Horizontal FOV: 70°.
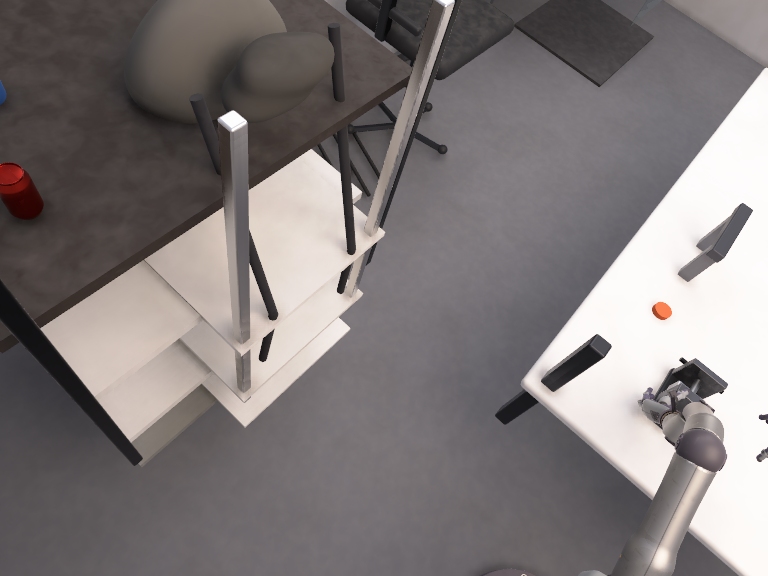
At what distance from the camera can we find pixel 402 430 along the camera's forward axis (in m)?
2.334

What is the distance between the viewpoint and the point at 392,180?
1.319 m

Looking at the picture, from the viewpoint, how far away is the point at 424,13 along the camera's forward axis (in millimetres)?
2444

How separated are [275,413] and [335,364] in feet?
1.091

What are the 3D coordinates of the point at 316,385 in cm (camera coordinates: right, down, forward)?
(-28.9, 41.7, 235.2)

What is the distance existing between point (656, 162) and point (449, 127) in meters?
1.379

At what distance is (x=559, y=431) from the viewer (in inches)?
97.62

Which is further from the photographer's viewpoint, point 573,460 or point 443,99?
point 443,99

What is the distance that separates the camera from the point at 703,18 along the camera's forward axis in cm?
441.9

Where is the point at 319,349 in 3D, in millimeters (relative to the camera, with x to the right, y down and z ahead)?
(-235, 224, 2007)

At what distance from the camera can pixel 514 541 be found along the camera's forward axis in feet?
7.245

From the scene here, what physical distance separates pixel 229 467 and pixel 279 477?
19.6 cm

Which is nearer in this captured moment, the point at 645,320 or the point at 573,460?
the point at 645,320

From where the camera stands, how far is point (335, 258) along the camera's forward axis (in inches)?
57.19

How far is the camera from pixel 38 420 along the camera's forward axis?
6.783 ft

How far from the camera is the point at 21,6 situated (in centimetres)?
108.7

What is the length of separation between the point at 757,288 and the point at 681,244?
0.328m

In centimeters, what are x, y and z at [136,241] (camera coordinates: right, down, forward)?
(-40.1, -7.5, 89.2)

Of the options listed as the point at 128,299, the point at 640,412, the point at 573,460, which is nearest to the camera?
the point at 128,299

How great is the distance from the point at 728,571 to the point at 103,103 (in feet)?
9.274

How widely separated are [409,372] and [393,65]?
1.521 m

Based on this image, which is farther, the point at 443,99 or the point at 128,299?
the point at 443,99

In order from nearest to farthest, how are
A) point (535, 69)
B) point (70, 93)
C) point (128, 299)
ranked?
point (70, 93) → point (128, 299) → point (535, 69)
